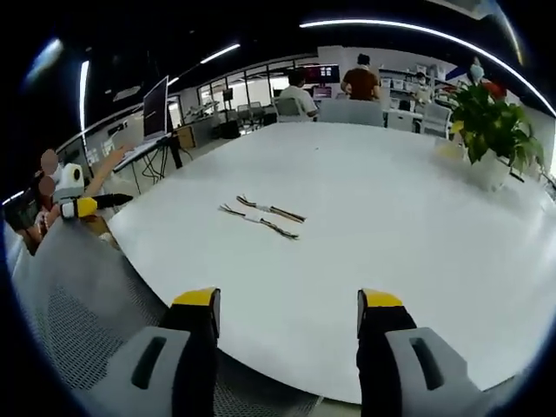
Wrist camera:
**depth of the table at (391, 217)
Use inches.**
Estimated at 10.8 inches.

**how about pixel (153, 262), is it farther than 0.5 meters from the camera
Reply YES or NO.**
NO

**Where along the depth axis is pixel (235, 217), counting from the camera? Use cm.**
Approximately 32.7 centimeters.

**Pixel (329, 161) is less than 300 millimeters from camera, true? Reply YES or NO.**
NO

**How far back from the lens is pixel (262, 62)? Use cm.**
About 461.5 centimeters.

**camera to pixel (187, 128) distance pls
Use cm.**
Pixel (187, 128) sits about 420.0 centimeters away.

